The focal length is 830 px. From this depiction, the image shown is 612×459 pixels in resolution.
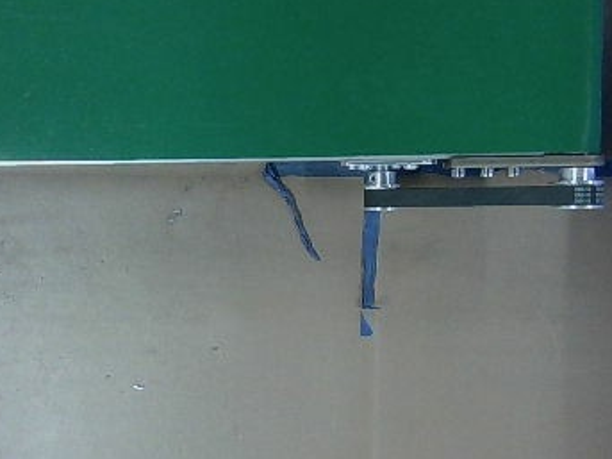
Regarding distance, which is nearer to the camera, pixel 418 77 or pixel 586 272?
pixel 418 77

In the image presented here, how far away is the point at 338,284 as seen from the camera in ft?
1.65

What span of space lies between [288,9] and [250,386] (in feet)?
0.73

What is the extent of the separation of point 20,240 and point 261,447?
0.19 m

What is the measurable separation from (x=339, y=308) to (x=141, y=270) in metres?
0.12

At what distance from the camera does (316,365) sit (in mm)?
505

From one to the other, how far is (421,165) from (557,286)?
131 millimetres

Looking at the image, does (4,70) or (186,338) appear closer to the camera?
(4,70)

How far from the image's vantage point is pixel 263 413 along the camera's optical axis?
0.51m

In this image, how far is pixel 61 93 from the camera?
0.43 m

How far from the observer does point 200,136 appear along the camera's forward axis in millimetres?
427

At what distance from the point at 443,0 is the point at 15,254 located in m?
0.29

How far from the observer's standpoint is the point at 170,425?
1.662ft

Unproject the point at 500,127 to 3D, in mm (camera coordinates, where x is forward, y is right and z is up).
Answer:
(428, 99, 52)

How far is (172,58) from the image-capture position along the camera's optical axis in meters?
0.43

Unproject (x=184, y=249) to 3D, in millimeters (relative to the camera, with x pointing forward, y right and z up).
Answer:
(501, -73, -12)

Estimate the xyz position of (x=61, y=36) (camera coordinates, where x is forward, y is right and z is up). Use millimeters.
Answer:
(427, -124, 97)

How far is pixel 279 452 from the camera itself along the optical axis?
50.8cm

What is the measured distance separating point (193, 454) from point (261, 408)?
5.1 cm

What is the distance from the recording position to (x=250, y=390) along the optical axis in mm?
506
